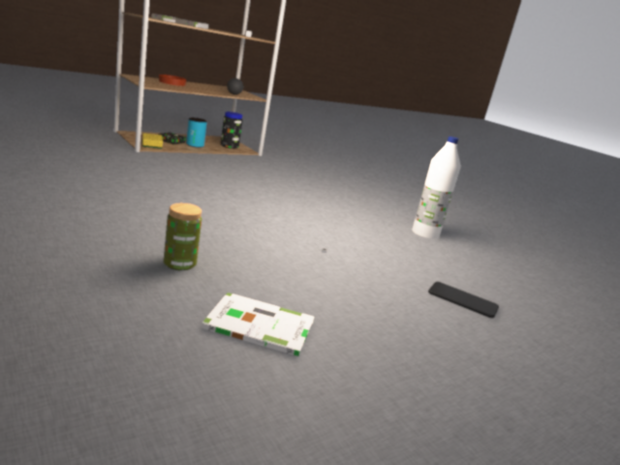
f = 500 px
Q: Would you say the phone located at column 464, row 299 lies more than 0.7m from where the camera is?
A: yes
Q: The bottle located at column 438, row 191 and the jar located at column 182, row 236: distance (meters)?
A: 0.819
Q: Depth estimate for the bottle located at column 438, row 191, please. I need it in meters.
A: 1.497
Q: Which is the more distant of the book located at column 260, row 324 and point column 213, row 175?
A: point column 213, row 175
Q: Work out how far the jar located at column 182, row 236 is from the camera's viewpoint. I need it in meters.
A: 1.017
